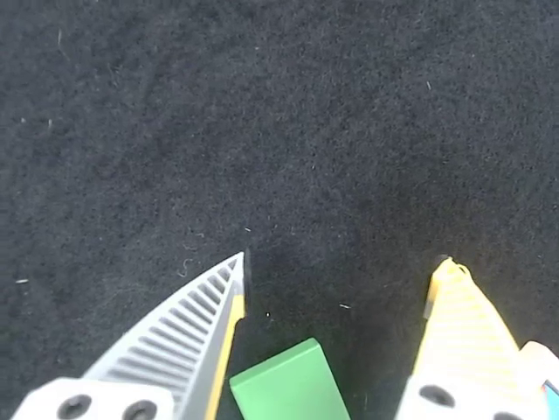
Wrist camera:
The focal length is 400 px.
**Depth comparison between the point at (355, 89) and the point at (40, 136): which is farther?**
point at (355, 89)

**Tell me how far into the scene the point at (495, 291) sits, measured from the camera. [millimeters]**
171

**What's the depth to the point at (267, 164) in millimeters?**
150

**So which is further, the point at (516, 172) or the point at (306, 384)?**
point at (516, 172)

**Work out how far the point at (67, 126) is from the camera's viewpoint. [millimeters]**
136

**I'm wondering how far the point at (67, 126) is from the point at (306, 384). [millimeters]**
122

